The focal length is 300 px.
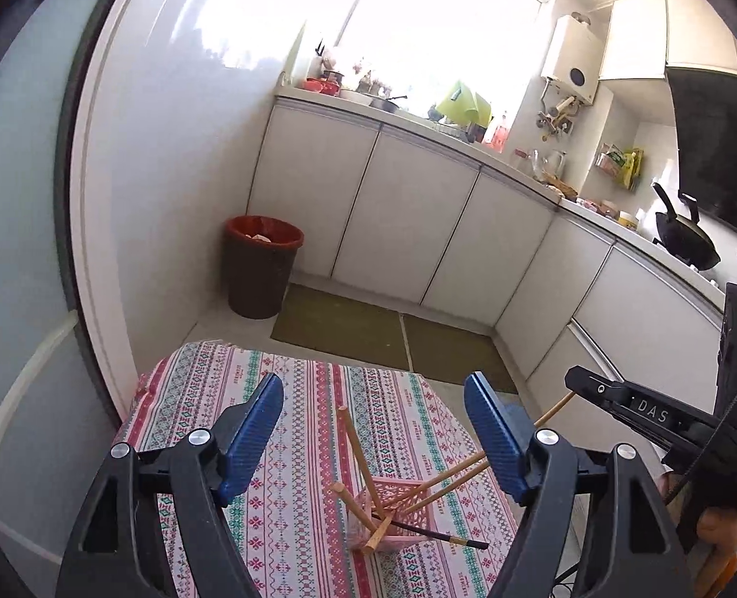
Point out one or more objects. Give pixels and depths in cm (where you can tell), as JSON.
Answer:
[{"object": "patterned tablecloth", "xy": [288, 470], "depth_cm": 35.2}, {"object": "red liner", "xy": [288, 234], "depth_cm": 103.0}, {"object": "wok", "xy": [687, 237]}, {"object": "pink lattice holder", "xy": [400, 499], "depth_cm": 28.1}]

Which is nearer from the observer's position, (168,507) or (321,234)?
(168,507)

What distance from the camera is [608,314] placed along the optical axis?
71.0cm

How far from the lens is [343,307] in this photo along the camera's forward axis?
48.89 inches

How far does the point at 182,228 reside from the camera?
1.998 ft

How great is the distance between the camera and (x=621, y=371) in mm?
608

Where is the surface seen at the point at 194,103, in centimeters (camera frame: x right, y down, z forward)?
(-35.0, -39.0, 42.5)

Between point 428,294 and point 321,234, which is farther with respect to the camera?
point 428,294

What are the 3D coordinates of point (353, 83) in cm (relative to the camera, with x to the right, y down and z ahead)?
(-8.7, -114.4, 129.0)

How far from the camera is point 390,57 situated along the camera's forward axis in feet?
4.051

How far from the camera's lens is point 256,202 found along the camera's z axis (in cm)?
105.5

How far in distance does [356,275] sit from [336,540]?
102.8cm

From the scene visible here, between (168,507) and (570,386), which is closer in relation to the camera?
(570,386)

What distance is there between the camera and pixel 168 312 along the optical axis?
64.8cm

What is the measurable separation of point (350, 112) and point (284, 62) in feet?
1.021

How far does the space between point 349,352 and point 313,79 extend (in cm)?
107.1

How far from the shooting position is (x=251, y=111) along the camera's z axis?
727 mm

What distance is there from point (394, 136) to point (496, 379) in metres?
1.031
